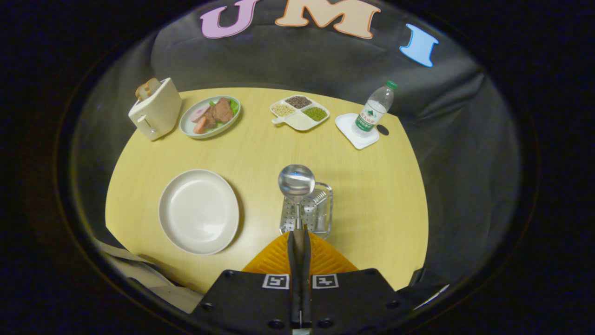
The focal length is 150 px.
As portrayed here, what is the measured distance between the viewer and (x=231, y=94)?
50.0 centimetres

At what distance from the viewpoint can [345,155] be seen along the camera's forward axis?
0.42 meters

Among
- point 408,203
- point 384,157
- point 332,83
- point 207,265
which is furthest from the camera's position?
point 332,83

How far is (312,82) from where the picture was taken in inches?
20.93

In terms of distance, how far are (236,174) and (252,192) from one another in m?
0.07

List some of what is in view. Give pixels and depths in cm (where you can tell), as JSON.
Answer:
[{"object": "yellow table", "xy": [372, 195], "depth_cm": 37.6}, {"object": "bottle", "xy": [374, 111], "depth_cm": 34.6}, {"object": "spoon", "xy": [296, 180]}, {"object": "wire cutlery holder", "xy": [320, 211]}]

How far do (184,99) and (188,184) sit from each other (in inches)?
20.71

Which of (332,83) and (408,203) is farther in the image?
(332,83)

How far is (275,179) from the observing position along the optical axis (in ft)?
1.18

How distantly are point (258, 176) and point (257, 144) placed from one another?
10.6 cm

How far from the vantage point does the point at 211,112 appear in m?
0.39

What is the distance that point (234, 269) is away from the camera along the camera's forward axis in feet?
0.80

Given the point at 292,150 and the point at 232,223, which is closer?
the point at 232,223

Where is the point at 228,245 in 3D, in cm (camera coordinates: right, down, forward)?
(-15.4, 17.8, 26.9)

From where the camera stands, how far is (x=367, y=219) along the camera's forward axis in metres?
0.34

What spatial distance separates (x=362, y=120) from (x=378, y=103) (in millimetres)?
82

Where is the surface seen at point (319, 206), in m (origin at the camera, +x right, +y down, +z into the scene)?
(0.040, 0.081, 0.314)

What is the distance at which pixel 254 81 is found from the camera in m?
0.54
